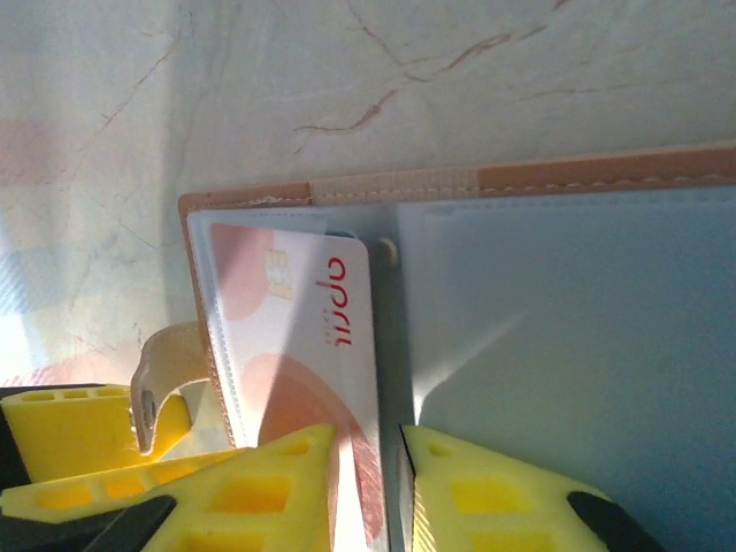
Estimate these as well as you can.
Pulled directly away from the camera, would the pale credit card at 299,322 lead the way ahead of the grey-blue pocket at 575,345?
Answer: Yes.
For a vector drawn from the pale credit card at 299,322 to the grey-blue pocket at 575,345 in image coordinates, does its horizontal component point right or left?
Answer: Right.
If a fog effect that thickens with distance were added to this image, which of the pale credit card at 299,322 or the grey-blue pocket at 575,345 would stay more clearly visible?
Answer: The grey-blue pocket.
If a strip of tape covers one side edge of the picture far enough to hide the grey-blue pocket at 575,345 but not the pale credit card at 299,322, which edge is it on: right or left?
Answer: Right.
